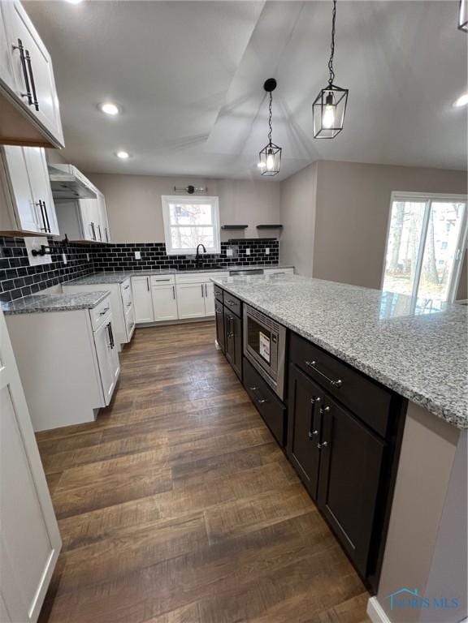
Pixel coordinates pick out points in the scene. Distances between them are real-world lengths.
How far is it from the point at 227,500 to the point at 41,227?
2175 mm

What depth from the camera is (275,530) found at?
1.17 metres

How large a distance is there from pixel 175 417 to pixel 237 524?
0.92 meters

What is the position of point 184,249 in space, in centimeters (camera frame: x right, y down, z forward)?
(-92, -116, 460)

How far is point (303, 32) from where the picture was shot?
1927 millimetres

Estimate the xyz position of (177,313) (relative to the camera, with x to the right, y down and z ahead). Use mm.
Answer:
(-944, 34, 4121)

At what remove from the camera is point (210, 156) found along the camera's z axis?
3.46m

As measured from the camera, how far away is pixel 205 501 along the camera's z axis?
130 centimetres

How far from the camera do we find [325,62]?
2219 mm

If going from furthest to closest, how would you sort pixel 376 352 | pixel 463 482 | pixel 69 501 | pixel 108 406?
pixel 108 406 > pixel 69 501 > pixel 376 352 > pixel 463 482

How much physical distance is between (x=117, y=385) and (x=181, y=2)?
2.81 metres

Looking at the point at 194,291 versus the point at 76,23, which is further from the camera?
the point at 194,291

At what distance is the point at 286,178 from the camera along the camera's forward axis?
454 centimetres

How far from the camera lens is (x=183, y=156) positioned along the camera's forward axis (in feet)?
11.1

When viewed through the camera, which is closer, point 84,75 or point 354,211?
point 84,75

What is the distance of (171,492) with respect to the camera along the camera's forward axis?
4.44 ft

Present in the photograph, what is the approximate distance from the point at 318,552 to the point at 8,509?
3.91 feet

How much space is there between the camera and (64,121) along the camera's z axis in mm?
2354

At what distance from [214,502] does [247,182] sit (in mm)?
4798

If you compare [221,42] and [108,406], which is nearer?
[221,42]

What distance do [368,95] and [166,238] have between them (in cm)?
335

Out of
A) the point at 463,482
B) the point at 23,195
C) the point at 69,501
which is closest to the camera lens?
the point at 463,482

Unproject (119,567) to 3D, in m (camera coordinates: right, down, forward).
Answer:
(-0.48, 1.08, 1.03)
